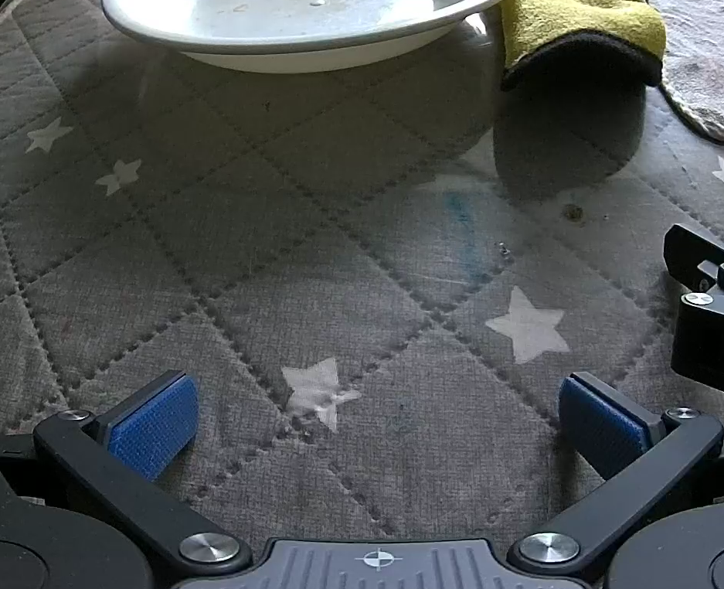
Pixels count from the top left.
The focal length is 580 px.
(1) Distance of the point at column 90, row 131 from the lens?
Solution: The camera is 9.5in from the point at column 90, row 131.
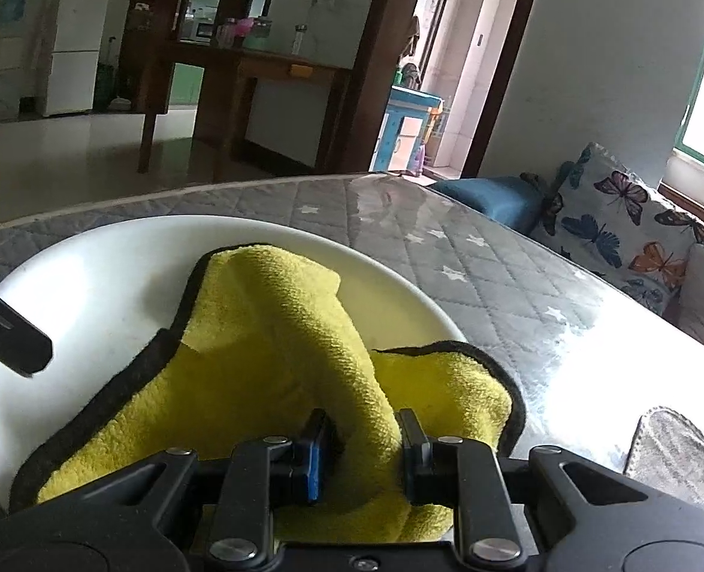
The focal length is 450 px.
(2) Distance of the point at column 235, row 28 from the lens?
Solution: The camera is 87.9in from the point at column 235, row 28.
